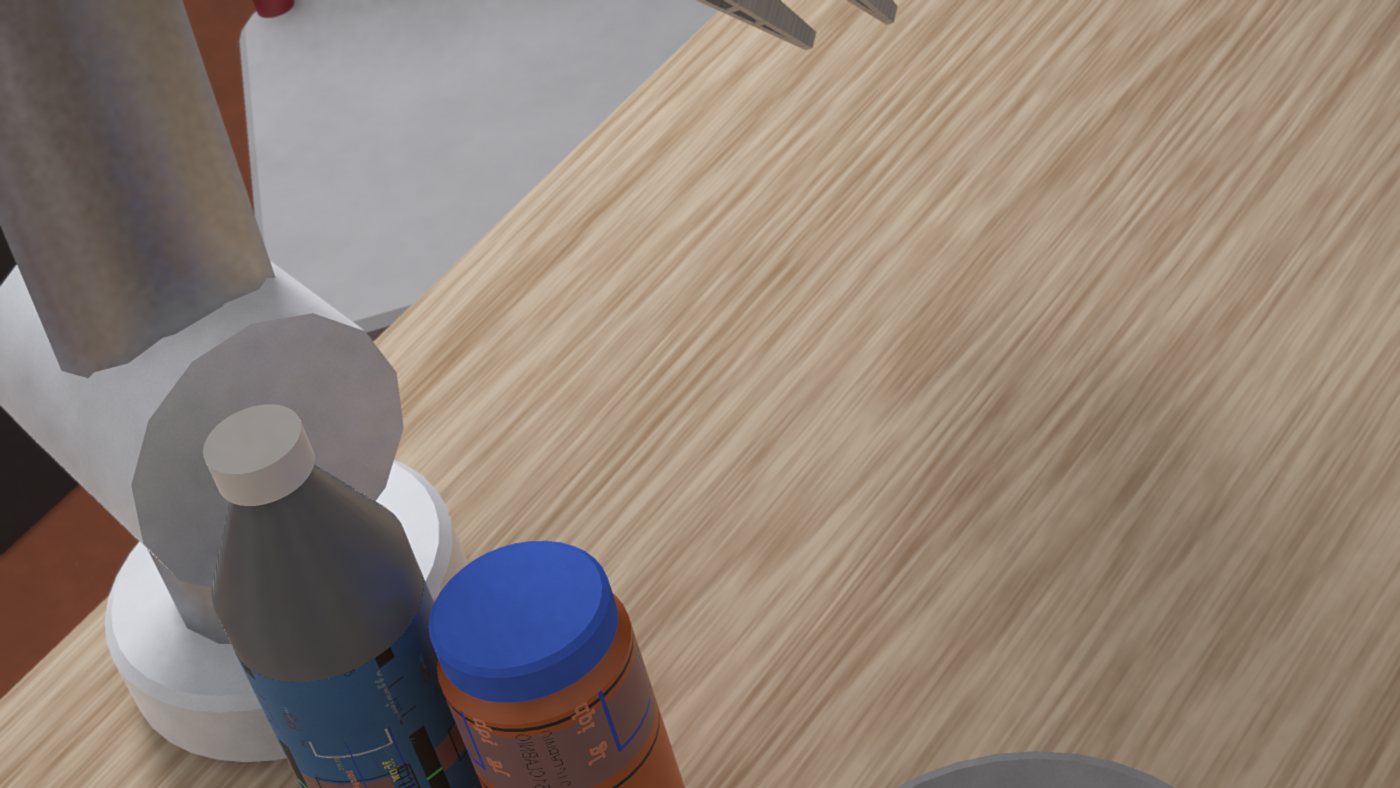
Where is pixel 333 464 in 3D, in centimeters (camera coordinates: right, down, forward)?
(-12.3, 2.4, 80.5)

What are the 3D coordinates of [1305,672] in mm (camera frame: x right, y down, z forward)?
(199, 92, 789)

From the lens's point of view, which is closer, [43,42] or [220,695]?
[43,42]

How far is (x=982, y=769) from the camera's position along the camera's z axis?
2.488 ft

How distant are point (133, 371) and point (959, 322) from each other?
1.131 ft

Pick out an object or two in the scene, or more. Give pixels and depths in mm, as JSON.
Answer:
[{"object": "jar", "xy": [548, 674], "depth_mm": 705}]

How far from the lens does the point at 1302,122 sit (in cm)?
100.9

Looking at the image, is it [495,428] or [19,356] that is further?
[495,428]

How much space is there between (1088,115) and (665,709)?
0.360 metres

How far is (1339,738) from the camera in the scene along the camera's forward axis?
76.6 cm

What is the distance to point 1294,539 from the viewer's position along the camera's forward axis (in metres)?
0.834

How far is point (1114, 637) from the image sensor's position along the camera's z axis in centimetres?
81.8

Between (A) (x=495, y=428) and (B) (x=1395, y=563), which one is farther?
(A) (x=495, y=428)

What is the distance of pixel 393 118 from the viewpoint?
1.577 m

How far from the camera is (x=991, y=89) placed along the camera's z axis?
107.4 centimetres

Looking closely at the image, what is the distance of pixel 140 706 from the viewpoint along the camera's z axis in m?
0.870

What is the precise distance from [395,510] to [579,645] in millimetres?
202

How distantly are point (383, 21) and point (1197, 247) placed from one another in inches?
33.47
